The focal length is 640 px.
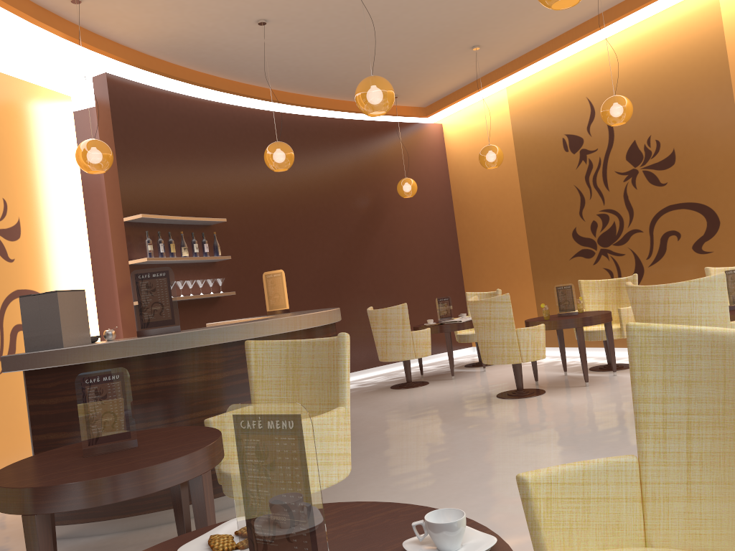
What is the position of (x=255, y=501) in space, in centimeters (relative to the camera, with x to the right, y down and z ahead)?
(-20, 41, 115)

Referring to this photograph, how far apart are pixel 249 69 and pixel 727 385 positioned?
6992 mm

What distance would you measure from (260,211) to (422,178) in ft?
9.94

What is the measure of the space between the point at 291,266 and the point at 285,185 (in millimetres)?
1106

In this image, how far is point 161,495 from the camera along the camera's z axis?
3692mm

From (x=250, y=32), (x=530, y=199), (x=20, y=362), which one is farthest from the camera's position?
(x=530, y=199)

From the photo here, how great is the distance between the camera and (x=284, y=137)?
28.6ft

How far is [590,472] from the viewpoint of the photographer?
5.38 feet

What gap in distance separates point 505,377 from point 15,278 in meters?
5.31

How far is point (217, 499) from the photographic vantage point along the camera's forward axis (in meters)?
3.84

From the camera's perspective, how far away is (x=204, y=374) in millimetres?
3833

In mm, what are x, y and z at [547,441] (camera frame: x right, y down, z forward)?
(1251, 1156, 4430)

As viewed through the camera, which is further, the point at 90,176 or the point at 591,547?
the point at 90,176

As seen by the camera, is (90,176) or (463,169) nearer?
(90,176)

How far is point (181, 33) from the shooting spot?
635 centimetres

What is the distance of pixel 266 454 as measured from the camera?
1.13 meters

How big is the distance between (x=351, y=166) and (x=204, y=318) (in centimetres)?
338

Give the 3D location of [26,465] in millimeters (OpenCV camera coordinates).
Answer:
(-1357, 759, 2536)

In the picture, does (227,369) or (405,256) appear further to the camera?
(405,256)

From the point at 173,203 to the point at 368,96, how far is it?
3.41 meters

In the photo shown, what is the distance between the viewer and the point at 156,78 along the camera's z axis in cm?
712

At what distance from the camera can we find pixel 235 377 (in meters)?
3.93

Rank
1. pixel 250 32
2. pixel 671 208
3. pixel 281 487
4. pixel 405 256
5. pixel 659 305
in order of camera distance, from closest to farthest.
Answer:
pixel 281 487
pixel 659 305
pixel 250 32
pixel 671 208
pixel 405 256
